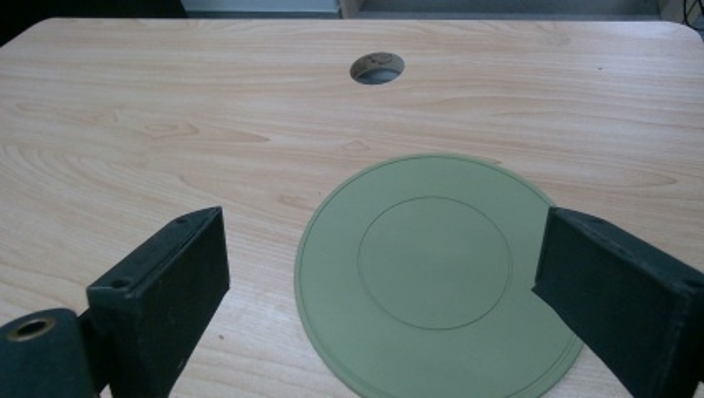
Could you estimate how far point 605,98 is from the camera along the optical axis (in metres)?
0.259

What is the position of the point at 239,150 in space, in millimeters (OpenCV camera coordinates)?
(-90, -39, 291)

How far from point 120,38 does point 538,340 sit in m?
0.548

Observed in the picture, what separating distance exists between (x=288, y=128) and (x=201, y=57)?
0.176 metres

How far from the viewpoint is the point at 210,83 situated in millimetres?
358

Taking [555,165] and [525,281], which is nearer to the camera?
[525,281]

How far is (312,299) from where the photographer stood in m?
0.200

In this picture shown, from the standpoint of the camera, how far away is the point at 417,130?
0.890 feet

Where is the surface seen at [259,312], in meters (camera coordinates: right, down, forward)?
(-0.052, 0.065, 0.205)

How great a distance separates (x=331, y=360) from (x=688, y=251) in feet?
0.634

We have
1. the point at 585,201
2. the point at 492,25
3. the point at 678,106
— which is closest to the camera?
the point at 585,201

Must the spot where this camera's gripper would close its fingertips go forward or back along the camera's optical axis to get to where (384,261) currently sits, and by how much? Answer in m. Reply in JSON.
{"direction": "forward", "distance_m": 0.094}

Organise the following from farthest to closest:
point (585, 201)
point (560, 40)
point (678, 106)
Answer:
point (560, 40) → point (678, 106) → point (585, 201)

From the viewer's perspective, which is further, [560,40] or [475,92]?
[560,40]

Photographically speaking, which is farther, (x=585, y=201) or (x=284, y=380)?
(x=585, y=201)

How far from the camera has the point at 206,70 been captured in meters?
0.374

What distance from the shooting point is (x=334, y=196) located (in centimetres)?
24.0

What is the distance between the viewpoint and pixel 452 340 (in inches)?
6.90

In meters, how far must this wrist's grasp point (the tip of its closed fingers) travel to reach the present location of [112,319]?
0.073

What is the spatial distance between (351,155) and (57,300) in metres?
0.218

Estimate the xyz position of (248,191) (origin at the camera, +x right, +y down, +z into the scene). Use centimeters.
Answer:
(-7.5, -0.5, 26.2)

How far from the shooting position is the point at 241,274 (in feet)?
0.728

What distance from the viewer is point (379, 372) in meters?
0.172

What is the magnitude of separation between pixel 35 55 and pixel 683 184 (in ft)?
2.238

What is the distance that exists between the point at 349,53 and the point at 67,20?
0.462 m

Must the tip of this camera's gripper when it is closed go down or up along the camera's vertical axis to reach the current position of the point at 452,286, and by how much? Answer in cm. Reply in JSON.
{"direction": "down", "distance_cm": 4.0}

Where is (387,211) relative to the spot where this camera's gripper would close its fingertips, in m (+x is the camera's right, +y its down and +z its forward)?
(0.014, 0.001, 0.114)
